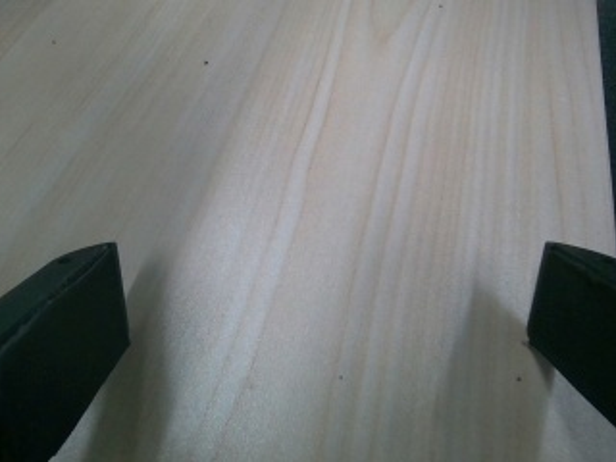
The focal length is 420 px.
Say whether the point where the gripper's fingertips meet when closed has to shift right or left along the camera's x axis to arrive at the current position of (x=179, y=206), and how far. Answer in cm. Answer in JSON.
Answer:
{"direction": "left", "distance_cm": 3.8}

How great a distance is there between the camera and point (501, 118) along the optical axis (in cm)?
13.2

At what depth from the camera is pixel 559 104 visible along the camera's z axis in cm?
13.6

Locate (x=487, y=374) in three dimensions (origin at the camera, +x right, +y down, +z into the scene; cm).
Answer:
(4.0, 3.2, 9.6)

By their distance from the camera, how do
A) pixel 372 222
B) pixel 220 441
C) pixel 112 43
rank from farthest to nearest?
pixel 112 43
pixel 372 222
pixel 220 441

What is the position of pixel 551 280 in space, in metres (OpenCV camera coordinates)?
(0.046, 0.009, 0.081)

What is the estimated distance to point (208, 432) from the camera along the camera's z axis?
8.6 centimetres

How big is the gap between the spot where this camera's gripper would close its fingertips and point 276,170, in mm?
28

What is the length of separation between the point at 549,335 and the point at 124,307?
8.3cm

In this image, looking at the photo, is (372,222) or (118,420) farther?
(372,222)

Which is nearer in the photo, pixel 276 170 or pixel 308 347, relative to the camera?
pixel 308 347

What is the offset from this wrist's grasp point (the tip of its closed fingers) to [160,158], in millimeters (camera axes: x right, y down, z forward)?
(-45, -28, 3)

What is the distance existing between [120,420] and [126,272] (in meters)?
0.034

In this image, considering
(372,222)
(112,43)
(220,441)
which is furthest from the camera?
(112,43)

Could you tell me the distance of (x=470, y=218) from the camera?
0.375 ft

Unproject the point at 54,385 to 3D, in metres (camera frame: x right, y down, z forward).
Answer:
(-0.037, 0.023, 0.059)

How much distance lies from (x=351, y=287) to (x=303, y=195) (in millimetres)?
29

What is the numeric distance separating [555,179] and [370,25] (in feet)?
0.261

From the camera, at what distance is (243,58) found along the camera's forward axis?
137 mm

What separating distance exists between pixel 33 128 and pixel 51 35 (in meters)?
0.041

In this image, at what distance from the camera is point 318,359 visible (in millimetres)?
95

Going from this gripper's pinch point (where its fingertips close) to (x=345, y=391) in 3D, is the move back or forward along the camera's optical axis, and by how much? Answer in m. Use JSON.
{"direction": "back", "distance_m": 0.022}

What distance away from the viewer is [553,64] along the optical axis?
0.144 meters

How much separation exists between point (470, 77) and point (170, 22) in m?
0.104

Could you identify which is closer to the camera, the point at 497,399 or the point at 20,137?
the point at 497,399

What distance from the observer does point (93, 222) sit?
0.106 metres

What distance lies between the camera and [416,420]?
0.297ft
